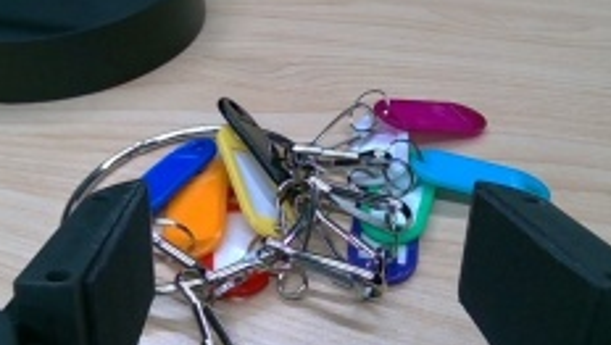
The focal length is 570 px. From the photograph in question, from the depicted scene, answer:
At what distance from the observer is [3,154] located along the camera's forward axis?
21.8 cm

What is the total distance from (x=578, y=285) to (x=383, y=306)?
98mm

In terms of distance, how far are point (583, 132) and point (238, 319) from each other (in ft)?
0.513

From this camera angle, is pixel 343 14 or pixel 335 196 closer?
pixel 335 196

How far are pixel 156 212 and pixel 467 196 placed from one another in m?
0.104

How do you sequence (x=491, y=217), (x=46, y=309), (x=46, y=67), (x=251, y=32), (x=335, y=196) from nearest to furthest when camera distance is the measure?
(x=46, y=309)
(x=491, y=217)
(x=335, y=196)
(x=46, y=67)
(x=251, y=32)

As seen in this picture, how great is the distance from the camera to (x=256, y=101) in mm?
247

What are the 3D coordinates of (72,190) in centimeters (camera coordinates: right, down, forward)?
(-8.5, 0.7, 20.2)

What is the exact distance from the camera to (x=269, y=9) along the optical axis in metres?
0.314

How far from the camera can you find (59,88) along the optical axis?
242 mm

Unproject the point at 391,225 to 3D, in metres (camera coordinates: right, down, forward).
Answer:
(0.026, 0.016, 0.175)

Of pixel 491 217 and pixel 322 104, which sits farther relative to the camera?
pixel 322 104

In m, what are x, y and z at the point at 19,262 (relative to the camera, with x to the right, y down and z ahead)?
(-0.092, 0.029, 0.177)

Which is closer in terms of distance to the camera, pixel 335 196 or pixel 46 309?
pixel 46 309

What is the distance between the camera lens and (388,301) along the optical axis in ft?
0.554

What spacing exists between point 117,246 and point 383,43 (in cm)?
22.9

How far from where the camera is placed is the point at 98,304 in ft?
0.228

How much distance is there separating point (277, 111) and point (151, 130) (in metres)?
0.053

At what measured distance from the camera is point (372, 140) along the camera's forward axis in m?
0.211

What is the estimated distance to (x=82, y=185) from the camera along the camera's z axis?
0.662ft

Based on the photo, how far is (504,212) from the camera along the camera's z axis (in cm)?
9.1

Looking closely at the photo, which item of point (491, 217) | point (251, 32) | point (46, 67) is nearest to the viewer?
point (491, 217)

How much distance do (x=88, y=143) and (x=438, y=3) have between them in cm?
20.0
